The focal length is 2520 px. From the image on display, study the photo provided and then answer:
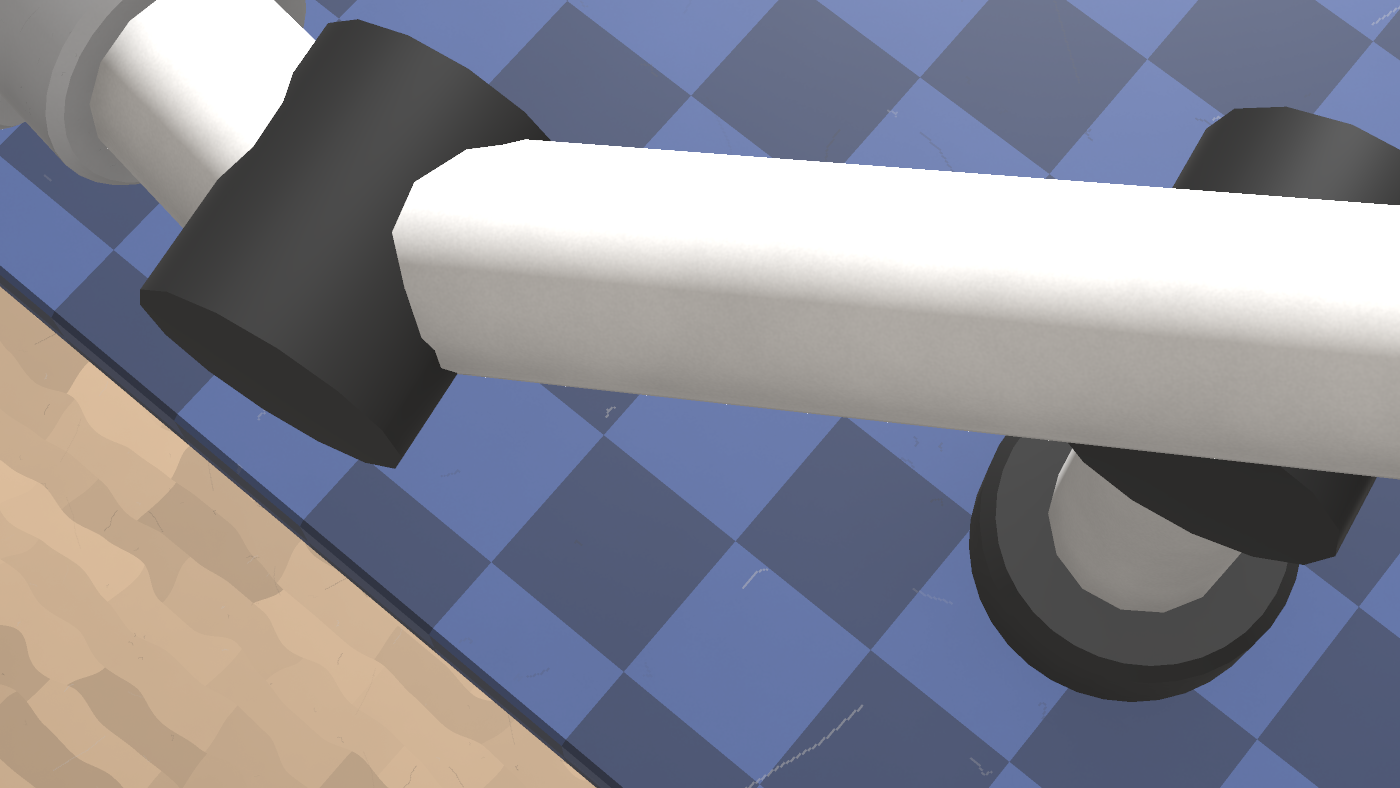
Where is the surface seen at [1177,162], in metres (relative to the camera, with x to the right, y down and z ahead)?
(0.147, -0.071, 0.779)

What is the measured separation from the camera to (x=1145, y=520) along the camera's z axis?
2.050 feet

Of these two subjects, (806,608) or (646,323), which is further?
(806,608)

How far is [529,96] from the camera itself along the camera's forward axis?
0.783 meters

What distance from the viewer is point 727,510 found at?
74.3 cm

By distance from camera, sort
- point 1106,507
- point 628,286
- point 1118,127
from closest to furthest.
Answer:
point 628,286 < point 1106,507 < point 1118,127

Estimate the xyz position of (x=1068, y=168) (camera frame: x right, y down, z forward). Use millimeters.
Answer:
(114, -70, 778)

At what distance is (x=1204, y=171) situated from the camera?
0.553 meters

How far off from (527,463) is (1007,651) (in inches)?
5.95

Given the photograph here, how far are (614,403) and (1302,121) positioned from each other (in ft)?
0.879

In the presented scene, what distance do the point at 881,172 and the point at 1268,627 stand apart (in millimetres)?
242

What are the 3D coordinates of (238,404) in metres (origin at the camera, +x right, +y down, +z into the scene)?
(-0.137, 0.003, 0.751)

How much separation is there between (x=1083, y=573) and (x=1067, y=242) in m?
0.216

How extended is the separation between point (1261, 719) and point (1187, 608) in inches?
1.98

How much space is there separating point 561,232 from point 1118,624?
0.799 feet

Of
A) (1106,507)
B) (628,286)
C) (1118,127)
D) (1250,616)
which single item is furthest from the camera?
(1118,127)

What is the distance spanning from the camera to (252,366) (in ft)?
1.834

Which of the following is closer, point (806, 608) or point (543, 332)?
point (543, 332)

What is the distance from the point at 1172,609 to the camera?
2.294 ft

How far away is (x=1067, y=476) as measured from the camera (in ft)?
2.212

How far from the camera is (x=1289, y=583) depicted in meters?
0.705

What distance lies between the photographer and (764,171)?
0.525m
